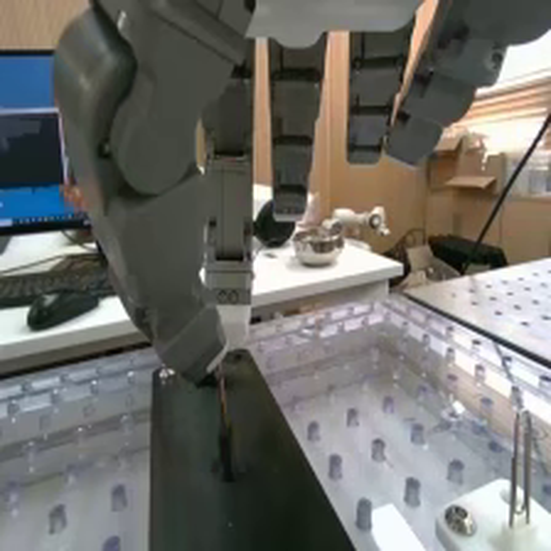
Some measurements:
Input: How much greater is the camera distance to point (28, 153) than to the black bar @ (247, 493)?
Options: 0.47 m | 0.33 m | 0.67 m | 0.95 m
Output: 0.67 m
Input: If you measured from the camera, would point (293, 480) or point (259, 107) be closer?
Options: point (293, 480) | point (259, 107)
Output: point (293, 480)
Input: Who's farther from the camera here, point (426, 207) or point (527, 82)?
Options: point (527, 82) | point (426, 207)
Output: point (426, 207)
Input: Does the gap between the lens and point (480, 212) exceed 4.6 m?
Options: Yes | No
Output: No
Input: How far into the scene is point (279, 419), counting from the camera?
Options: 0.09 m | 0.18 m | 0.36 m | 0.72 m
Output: 0.18 m
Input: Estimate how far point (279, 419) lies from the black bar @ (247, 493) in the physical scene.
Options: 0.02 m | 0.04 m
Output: 0.04 m
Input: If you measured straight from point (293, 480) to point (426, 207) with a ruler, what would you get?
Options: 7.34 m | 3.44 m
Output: 3.44 m
